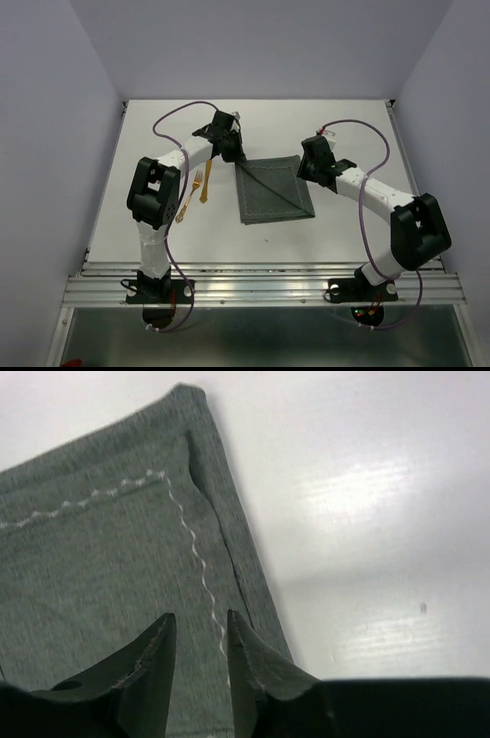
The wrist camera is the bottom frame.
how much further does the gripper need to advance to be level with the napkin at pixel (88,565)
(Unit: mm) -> 82 millimeters
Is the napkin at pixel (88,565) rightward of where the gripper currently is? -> no
